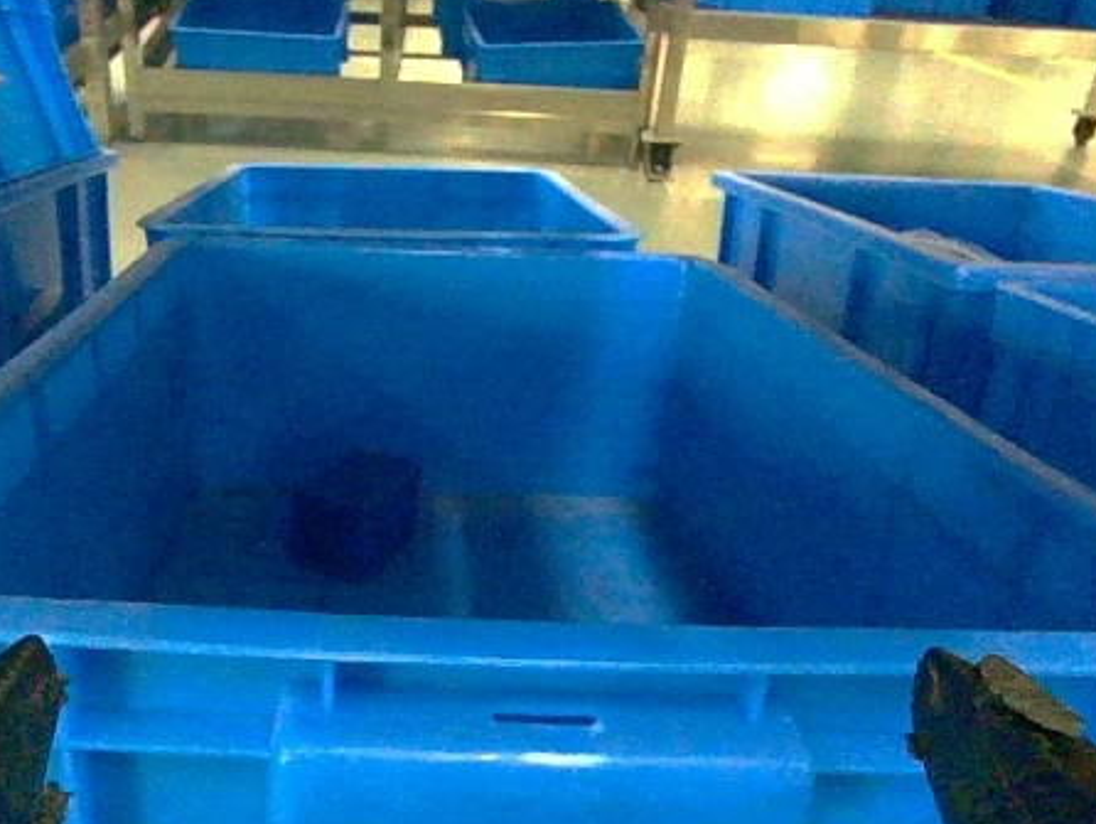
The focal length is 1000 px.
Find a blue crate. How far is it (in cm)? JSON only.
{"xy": [458, 205], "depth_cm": 97.4}
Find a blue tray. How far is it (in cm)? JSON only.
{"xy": [731, 694], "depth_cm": 19.3}
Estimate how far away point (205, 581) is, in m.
0.517
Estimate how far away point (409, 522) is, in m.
0.548
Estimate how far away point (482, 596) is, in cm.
51.9
